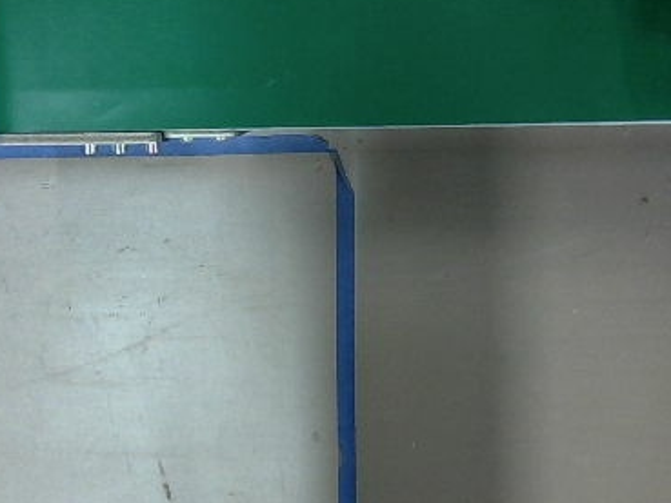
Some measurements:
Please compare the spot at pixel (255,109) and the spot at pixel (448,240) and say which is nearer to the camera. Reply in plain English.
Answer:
The spot at pixel (255,109) is closer to the camera.
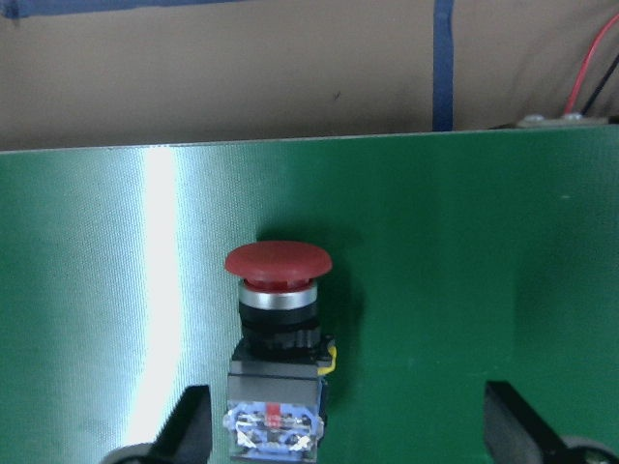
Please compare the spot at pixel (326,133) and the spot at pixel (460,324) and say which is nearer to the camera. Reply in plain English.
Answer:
The spot at pixel (460,324) is closer to the camera.
